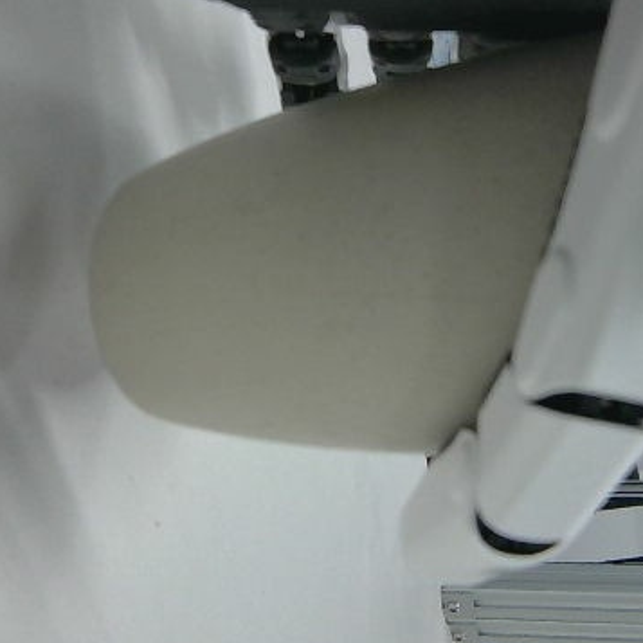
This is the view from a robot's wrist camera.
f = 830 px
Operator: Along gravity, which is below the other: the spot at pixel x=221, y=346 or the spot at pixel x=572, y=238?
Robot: the spot at pixel x=221, y=346
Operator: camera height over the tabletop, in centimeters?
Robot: 11cm
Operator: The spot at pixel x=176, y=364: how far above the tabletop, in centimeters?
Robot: 4cm
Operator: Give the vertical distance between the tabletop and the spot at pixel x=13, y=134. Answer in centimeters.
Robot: 0cm
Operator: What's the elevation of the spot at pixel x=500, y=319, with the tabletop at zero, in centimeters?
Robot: 10cm
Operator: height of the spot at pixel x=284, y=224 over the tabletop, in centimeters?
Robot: 7cm
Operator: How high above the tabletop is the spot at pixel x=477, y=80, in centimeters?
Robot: 10cm
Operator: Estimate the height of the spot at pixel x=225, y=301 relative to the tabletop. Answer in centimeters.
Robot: 6cm
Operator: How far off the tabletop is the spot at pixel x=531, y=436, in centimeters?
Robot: 10cm
